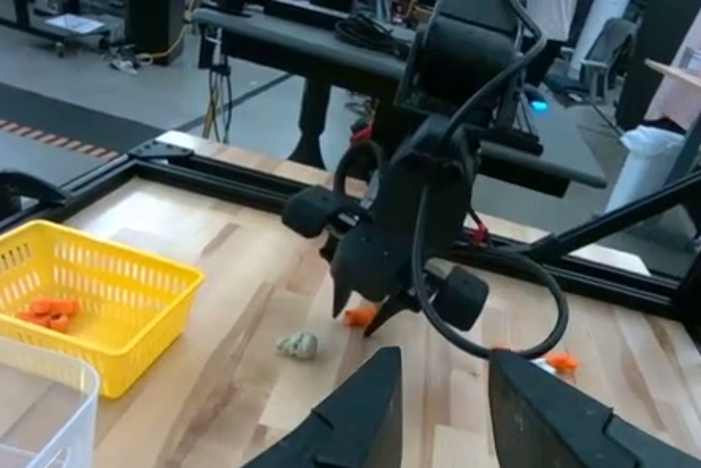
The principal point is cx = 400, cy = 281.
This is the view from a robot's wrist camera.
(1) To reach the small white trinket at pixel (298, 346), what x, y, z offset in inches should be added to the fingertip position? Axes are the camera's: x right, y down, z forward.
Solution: (-3.9, 1.5, 13.2)
